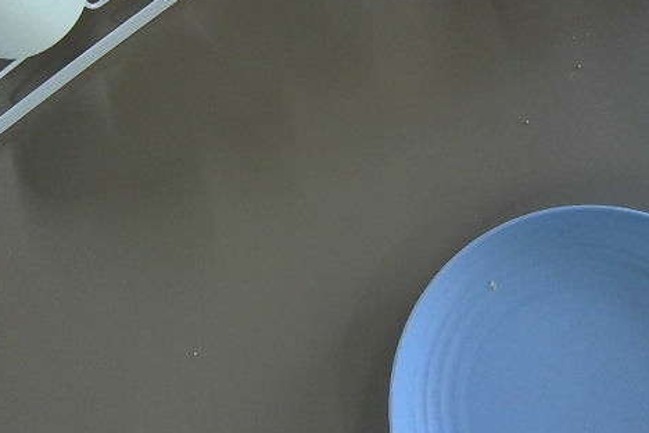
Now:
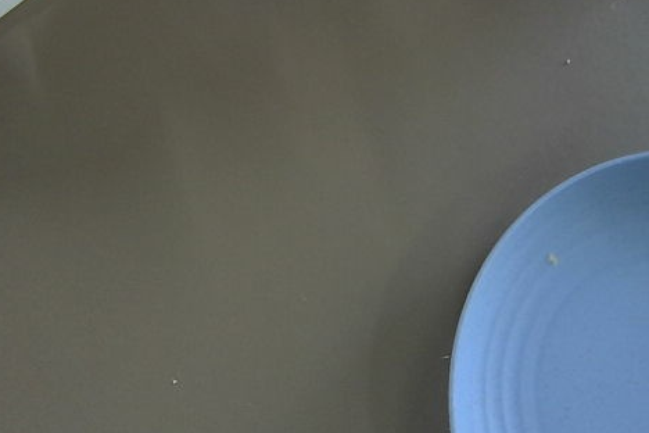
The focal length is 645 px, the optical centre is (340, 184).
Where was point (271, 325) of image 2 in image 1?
[268, 317]
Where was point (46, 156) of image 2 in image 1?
[113, 175]
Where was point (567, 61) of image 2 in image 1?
[527, 121]
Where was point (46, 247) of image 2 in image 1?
[109, 244]
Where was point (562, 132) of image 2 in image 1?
[515, 180]
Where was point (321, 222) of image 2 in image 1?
[313, 240]
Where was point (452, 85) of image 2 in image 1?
[428, 136]
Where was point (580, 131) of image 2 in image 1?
[531, 180]
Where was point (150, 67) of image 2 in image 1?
[193, 111]
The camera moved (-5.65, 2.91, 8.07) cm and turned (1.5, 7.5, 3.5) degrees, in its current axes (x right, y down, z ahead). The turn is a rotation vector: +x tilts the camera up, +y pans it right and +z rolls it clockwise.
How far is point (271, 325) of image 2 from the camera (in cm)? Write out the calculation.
Same point in image 1: (268, 317)
Lens distortion: small
Without the rotation = (268, 317) rotated by (-1.5, -7.5, -3.5) degrees = (189, 345)
Parallax in x = 189 - 271 = -82 px
Pixels from centre = 189 - 340 = -151 px
Depth = (focal length * move right - pixels from centre * move ahead) / parallax = (645 * (-5.65) - (-151) * 8.07) / (-82) = (-3644.25 - (-1218.57)) / (-82) = -2425.68 / (-82) = 29.6 cm
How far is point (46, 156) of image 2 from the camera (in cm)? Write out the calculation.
Same point in image 1: (113, 175)
Lens distortion: small
Without the rotation = (113, 175) rotated by (-1.5, -7.5, -3.5) degrees = (13, 209)
Parallax in y = 209 - 156 = 53 px
Pixels from centre = 209 - 184 = 25 px
Depth = (focal length * move down - pixels from centre * move ahead) / parallax = (645 * 2.91 - 25 * 8.07) / 53 = (1876.95 - 201.75) / 53 = 1675.2 / 53 = 31.6 cm
